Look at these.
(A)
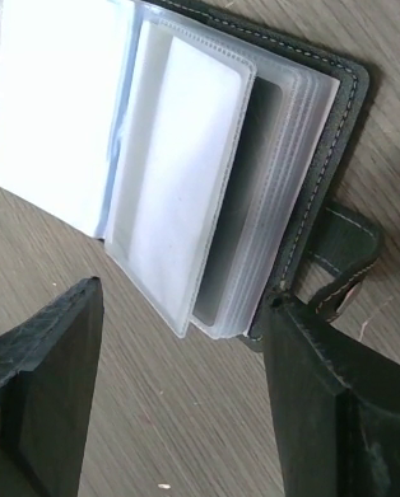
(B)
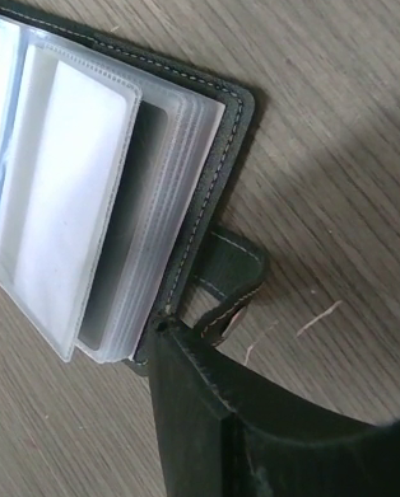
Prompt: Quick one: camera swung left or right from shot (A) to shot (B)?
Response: Right.

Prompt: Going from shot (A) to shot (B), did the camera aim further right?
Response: Yes.

